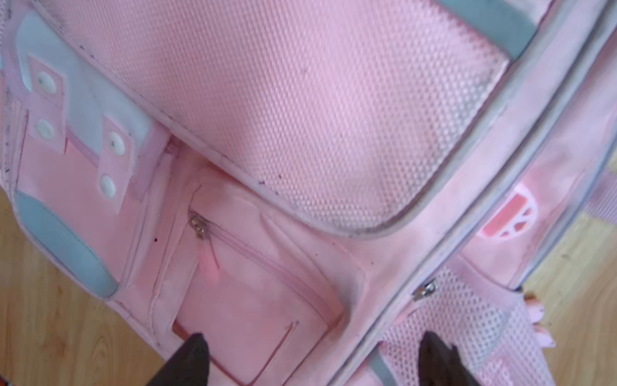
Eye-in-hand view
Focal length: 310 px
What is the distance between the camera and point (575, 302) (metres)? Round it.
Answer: around 0.19 metres
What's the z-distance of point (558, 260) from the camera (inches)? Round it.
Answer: around 7 inches
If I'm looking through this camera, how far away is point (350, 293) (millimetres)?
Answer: around 151 millimetres
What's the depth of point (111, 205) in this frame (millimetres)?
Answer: around 201 millimetres
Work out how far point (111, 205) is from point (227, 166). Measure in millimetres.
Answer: around 114 millimetres
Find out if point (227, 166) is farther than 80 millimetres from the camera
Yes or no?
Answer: yes
